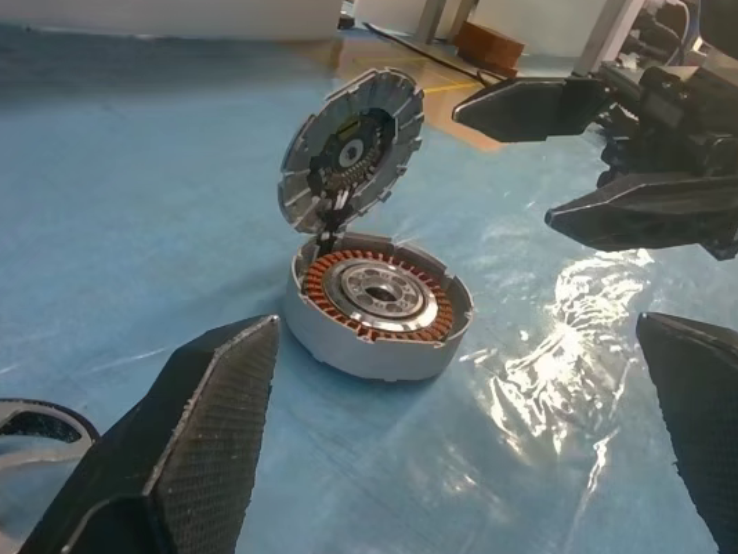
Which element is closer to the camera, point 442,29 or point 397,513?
point 397,513

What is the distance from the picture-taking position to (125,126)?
43.0 cm

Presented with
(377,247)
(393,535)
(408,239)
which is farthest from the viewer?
(408,239)

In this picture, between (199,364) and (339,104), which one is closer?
(199,364)

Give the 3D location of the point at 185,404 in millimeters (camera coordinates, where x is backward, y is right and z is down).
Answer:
(-71, -23, 16)

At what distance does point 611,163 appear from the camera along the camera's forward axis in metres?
0.239

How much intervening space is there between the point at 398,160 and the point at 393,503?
0.173 metres

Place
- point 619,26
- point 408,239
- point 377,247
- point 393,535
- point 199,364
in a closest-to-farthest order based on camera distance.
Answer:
point 199,364
point 393,535
point 377,247
point 408,239
point 619,26

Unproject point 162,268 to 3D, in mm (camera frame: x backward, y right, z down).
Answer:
(-292, -109, -4)

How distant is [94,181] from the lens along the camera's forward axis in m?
0.350

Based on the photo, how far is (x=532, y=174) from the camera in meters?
0.594

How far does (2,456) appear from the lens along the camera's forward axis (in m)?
0.172

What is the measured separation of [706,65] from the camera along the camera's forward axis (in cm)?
22.2

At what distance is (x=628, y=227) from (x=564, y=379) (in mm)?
138

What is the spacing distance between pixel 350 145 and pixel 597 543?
0.205 m

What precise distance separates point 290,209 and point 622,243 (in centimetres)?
14.4

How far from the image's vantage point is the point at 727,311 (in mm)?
429

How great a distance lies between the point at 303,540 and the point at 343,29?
97.3 centimetres

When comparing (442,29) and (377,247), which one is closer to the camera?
(377,247)

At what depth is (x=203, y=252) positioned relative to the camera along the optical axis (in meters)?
0.315

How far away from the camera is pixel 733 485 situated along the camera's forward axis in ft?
0.236

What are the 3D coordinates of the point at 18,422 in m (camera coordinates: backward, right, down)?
(-0.179, -0.113, 0.047)

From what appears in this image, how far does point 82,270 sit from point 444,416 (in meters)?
0.193
